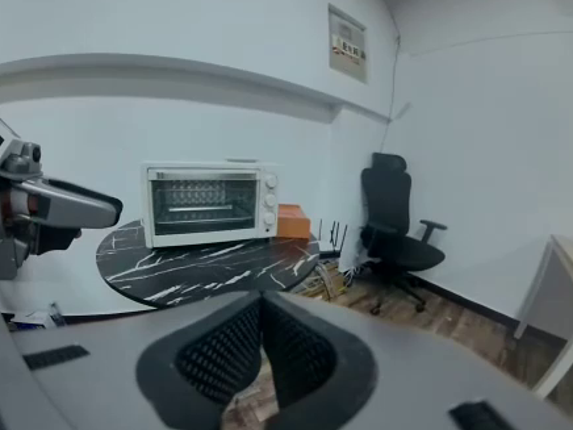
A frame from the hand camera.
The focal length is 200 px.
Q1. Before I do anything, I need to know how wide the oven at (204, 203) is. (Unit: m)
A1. Probably around 0.241 metres.

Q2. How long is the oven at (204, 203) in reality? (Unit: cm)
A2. Somewhere around 40.0 centimetres.

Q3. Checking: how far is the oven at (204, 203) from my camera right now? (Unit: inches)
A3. Around 22.7 inches.

